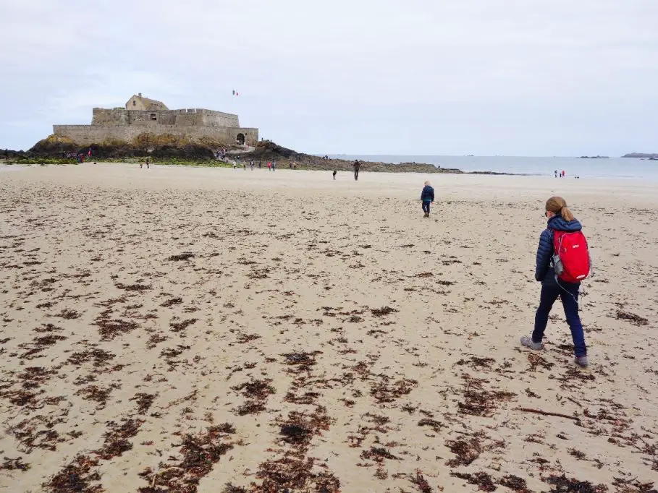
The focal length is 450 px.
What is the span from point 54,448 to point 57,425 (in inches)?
13.4

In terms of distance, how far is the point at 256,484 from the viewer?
3207 millimetres

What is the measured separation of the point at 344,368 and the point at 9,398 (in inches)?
126

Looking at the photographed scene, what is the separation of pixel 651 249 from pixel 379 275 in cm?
735

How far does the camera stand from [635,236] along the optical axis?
12.7m

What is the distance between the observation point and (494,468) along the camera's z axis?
3.40 meters

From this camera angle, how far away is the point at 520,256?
10.2 meters

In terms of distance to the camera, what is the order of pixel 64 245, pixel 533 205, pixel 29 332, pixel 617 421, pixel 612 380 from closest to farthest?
1. pixel 617 421
2. pixel 612 380
3. pixel 29 332
4. pixel 64 245
5. pixel 533 205

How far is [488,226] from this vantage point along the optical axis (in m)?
14.2

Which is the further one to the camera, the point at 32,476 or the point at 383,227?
the point at 383,227

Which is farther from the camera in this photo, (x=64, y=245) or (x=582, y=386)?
(x=64, y=245)

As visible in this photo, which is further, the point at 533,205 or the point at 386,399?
the point at 533,205

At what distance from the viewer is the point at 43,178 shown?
29773mm

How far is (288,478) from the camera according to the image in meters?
3.27

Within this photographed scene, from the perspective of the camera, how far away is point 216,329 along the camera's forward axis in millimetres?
5998

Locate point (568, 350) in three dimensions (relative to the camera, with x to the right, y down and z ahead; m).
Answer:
(2.96, 1.29, 5.49)

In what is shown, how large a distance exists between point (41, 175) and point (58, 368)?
32.7m

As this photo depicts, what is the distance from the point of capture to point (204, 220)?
14.2 meters

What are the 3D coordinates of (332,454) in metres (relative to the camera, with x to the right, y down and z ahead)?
(0.03, 1.63, 3.55)

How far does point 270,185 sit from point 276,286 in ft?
72.3

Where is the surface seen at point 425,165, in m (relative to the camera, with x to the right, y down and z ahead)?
(15.15, -12.68, 70.53)

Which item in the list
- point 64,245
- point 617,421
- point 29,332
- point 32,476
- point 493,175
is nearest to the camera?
point 32,476

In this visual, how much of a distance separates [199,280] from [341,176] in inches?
1469
